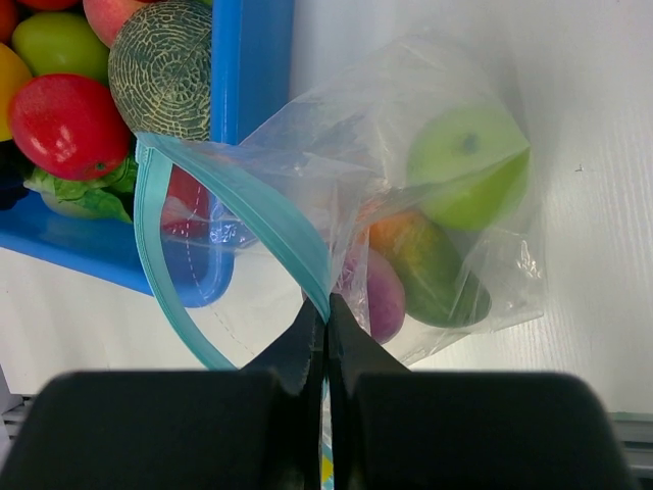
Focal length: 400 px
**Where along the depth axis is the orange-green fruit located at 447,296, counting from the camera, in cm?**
around 28.9 centimeters

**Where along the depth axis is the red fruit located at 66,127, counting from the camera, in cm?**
around 28.6 centimeters

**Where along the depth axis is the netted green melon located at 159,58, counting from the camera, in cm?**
around 25.8 centimeters

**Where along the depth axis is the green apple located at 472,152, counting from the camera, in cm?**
around 25.9 centimeters

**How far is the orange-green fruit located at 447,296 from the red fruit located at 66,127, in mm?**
around 301 millimeters

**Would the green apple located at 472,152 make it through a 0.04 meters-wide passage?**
no

